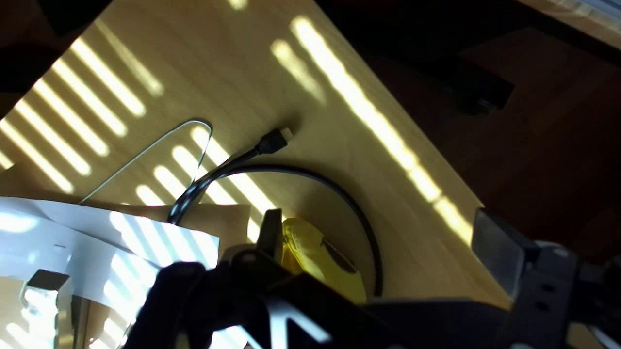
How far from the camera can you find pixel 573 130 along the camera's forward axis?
3.582 ft

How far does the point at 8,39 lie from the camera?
1111mm

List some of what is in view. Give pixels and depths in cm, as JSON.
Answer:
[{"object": "white paper strip", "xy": [49, 233], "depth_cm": 39.4}]

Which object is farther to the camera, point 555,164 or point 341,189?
point 555,164

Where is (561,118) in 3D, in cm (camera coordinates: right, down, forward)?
(75.6, -18.0, 108.7)

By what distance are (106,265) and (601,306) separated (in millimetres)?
437

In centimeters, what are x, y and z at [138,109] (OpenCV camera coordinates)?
(-18.3, -7.1, 37.4)

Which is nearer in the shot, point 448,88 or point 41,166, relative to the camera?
point 41,166

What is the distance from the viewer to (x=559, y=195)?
1132 mm

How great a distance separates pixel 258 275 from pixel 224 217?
29.9cm

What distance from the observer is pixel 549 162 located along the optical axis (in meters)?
1.114

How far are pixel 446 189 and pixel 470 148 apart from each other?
0.825 m

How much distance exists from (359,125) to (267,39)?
0.127 m

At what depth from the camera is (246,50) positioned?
0.359 meters

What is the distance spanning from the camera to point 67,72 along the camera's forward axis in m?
0.372

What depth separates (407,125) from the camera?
0.369 meters

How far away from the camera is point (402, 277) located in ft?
1.312
